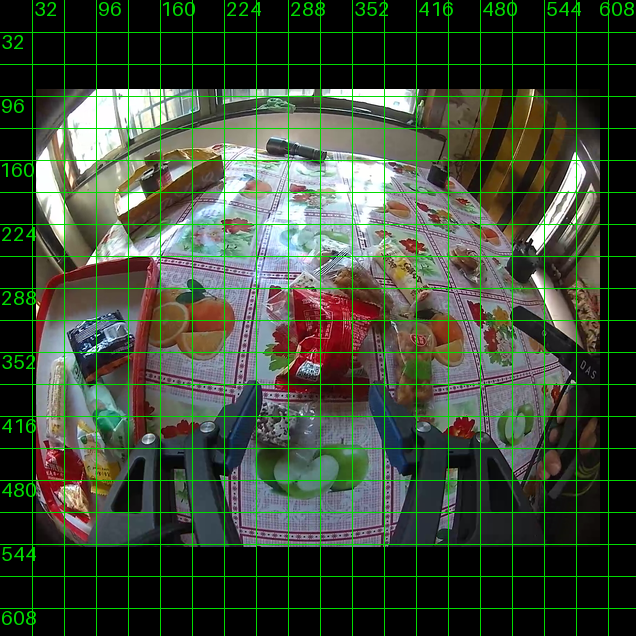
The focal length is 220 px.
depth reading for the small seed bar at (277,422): 141 millimetres
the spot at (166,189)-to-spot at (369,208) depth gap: 103 millimetres
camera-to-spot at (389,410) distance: 87 millimetres
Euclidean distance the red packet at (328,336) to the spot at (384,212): 269 millimetres
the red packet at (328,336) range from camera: 151 millimetres
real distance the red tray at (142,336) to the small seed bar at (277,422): 122 millimetres
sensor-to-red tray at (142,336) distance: 127 millimetres
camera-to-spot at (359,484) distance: 135 millimetres
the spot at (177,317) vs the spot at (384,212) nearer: the spot at (177,317)
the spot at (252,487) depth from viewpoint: 128 millimetres
